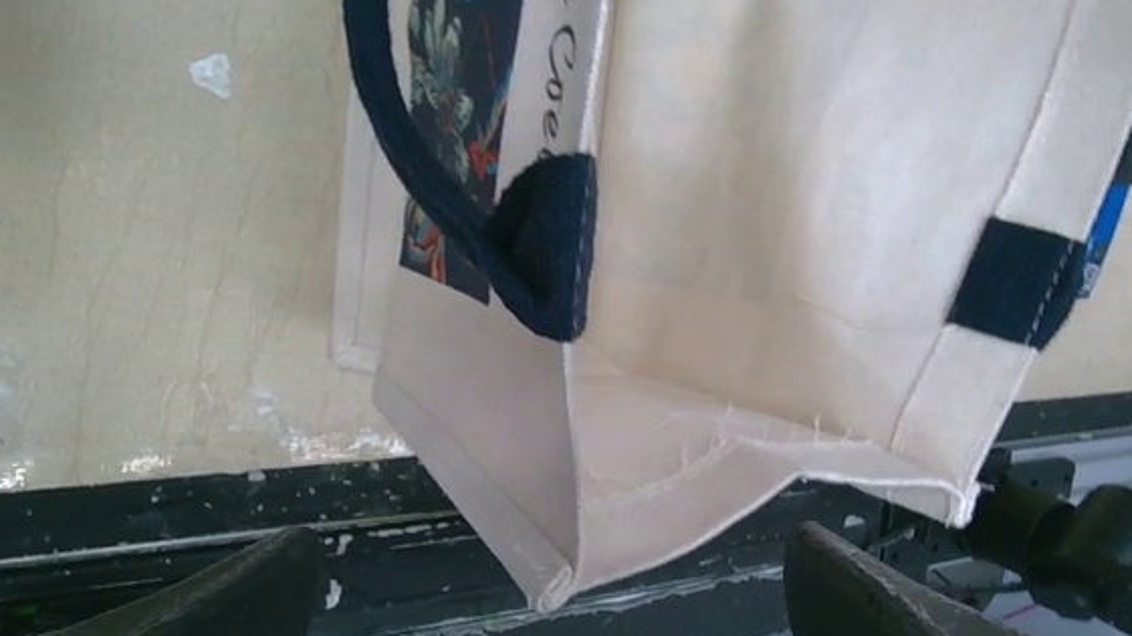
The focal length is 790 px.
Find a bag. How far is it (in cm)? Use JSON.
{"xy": [755, 192], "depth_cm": 32.6}
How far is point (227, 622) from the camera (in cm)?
10.9
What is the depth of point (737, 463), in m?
0.21
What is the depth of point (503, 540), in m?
0.19
